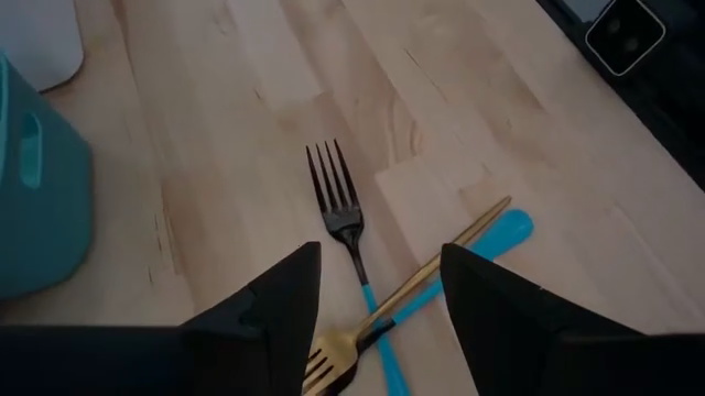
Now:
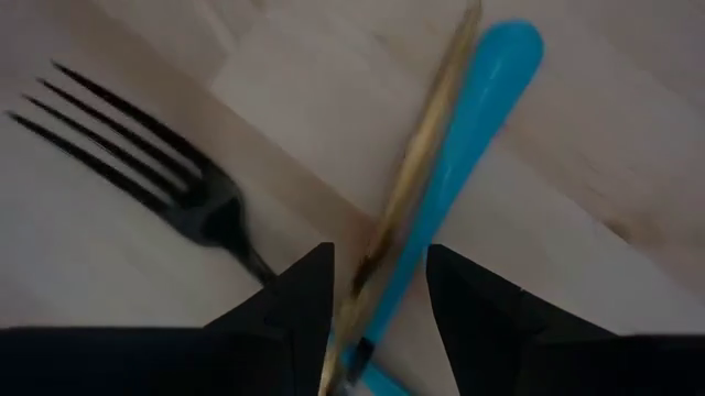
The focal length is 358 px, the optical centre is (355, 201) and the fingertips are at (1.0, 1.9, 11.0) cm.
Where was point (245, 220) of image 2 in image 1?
[359, 238]
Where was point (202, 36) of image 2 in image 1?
[383, 154]
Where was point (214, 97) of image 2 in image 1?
[375, 181]
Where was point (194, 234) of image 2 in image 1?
[332, 232]
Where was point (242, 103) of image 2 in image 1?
[385, 188]
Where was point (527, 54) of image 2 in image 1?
[524, 228]
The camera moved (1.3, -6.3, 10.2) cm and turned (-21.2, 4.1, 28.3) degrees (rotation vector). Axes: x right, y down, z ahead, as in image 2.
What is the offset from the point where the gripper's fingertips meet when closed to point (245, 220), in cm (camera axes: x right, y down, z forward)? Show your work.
In image 1: (359, 238)
Lens distortion: small
Without the rotation = (359, 238) rotated by (21.2, -4.1, -28.3) degrees = (318, 108)
Shift in y = 108 - 220 = -112 px
Pixels from centre = 108 - 201 = -93 px
Depth = (focal length * move down - pixels from centre * move ahead) / shift = (358 * (-6.3) - (-93) * 10.2) / (-112) = (-2255.4 - (-948.6)) / (-112) = -1306.8 / (-112) = 11.7 cm
Right of the camera = (x - centre x) * depth / focal length = (245 - 355) * 11.7 / 358 = -3.6 cm
Down from the camera = (y - centre y) * depth / focal length = (220 - 201) * 11.7 / 358 = 0.6 cm
Offset = (right, down, depth) - fingertips = (-3.6, 0.6, 11.7) - (1.0, 1.9, 11.0) = (-4.6, -1.3, 0.7) cm
Between the fingers? maybe
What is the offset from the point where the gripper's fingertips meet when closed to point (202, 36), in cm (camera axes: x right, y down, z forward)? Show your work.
In image 1: (383, 154)
Lens distortion: small
Without the rotation = (383, 154) rotated by (21.2, -4.1, -28.3) degrees = (296, 9)
Shift in x = 296 - 202 = 94 px
Pixels from centre = 296 - 355 = -59 px
Depth = (focal length * move right - pixels from centre * move ahead) / shift = (358 * 1.3 - (-59) * 10.2) / 94 = (465.4 - (-601.8)) / 94 = 1067.2 / 94 = 11.4 cm
Right of the camera = (x - centre x) * depth / focal length = (202 - 355) * 11.4 / 358 = -4.9 cm
Down from the camera = (y - centre y) * depth / focal length = (36 - 201) * 11.4 / 358 = -5.3 cm
Offset = (right, down, depth) - fingertips = (-4.9, -5.3, 11.4) - (1.0, 1.9, 11.0) = (-5.9, -7.2, 0.4) cm
Between the fingers? no
